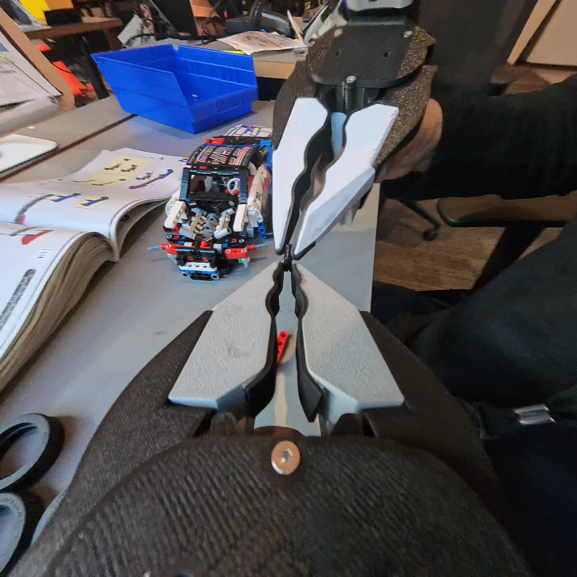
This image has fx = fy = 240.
How much farther the spot at (x=575, y=1) is than the spot at (x=80, y=200) from the camera: 2963 mm.
Given the spot at (x=171, y=172) and the spot at (x=427, y=157), the farther one from the lens is the spot at (x=171, y=172).
The spot at (x=290, y=428) and the spot at (x=447, y=3) differ in depth, and the closer of them is the spot at (x=290, y=428).
From the lens, the spot at (x=547, y=495) is about 130 mm away.
Going straight from the spot at (x=290, y=428) to the spot at (x=547, y=495) covers 145 mm.
Going straight from the spot at (x=575, y=1) to the spot at (x=171, y=172) covers 6156 mm.
The spot at (x=80, y=200) lies at a distance from the spot at (x=427, y=157) of about 384 mm.
